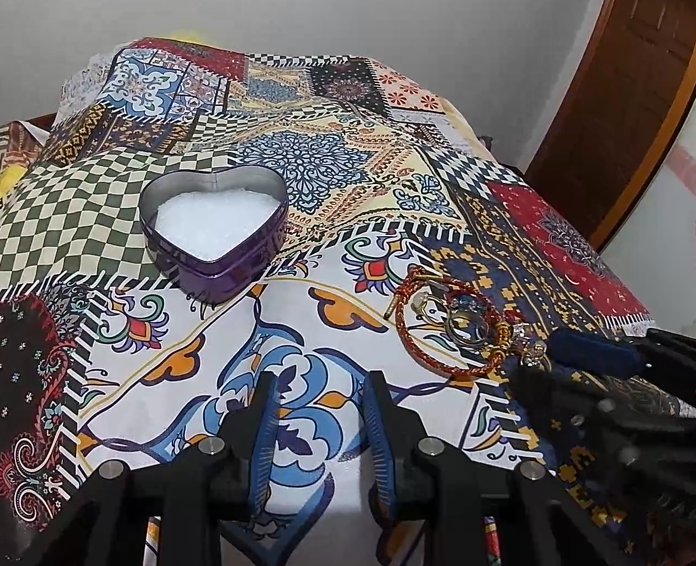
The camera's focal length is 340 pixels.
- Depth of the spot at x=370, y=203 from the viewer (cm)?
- About 23.2 cm
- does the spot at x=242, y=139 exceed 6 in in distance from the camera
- Yes
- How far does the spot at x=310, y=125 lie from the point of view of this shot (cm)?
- About 36.1 cm
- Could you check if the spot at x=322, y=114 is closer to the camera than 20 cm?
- No
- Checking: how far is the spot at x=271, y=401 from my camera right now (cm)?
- About 10.3 cm
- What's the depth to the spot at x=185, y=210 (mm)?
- About 204 mm
